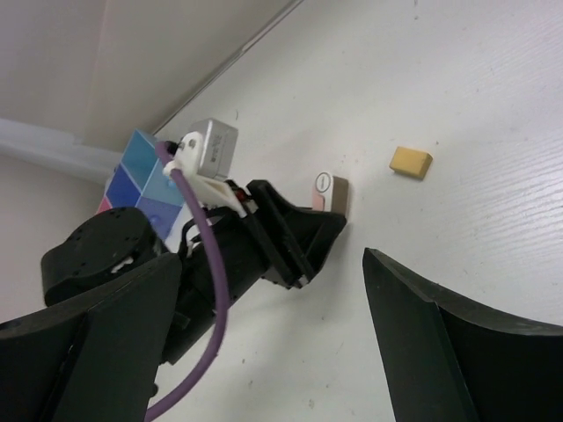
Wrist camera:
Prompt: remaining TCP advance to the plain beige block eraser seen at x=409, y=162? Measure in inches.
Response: 6.3 in

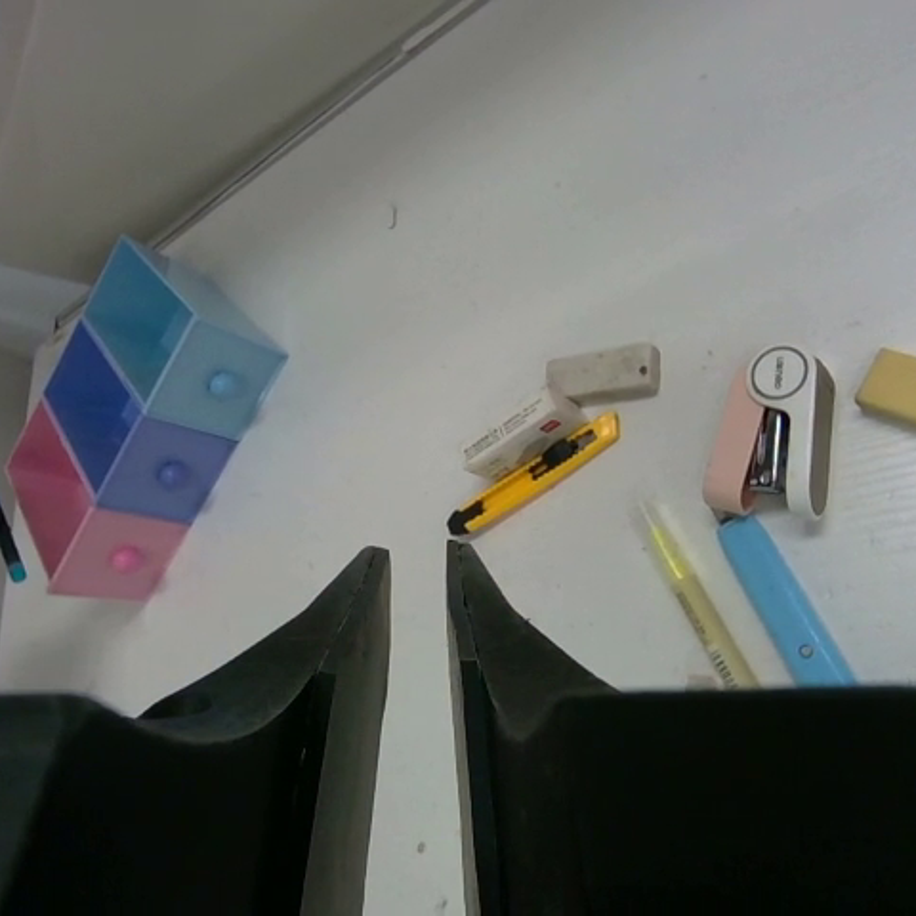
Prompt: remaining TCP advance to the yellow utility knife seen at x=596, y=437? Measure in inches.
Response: 6.0 in

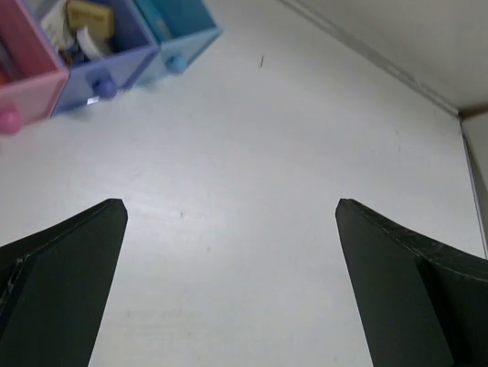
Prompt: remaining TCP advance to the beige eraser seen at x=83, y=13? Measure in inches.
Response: 7.6 in

